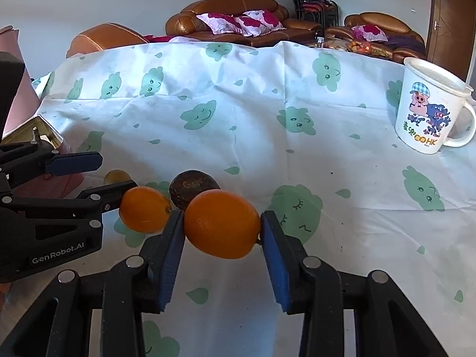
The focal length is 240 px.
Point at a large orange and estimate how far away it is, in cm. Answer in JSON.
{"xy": [221, 221], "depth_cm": 10.5}
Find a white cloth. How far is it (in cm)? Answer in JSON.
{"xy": [225, 342], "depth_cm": 10.3}
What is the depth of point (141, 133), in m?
0.275
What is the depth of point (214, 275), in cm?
13.9
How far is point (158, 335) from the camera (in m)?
0.107
